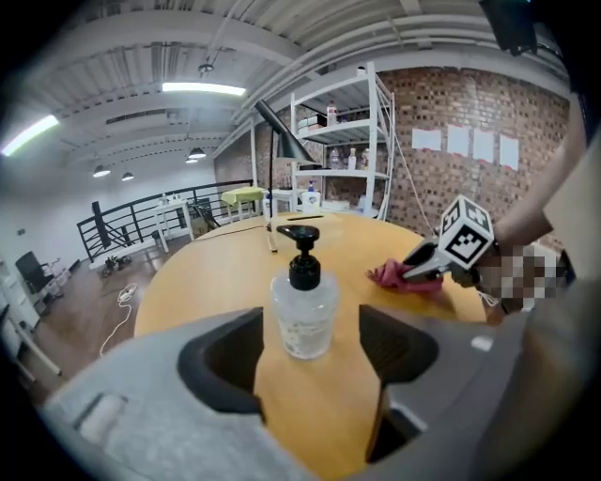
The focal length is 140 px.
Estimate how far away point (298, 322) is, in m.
0.111
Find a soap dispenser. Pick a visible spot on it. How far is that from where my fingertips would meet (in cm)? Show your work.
Where the fingertips would meet: pixel (316, 302), depth ≈ 11.0 cm
Soap dispenser: pixel (305, 296), depth ≈ 11.6 cm
Forward = object depth - fingertip depth = 11.6 - 11.0 = 0.6 cm
Right of the fingertips ≈ -0.9 cm
Down from the fingertips ≈ -0.3 cm
Total distance = √(forward² + right² + down²) = √(0.6² + (-0.9)² + (-0.3)²) = 1.1 cm
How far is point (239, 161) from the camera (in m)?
3.487
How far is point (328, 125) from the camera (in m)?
1.122
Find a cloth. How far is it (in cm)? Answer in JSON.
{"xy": [389, 274], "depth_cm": 27.5}
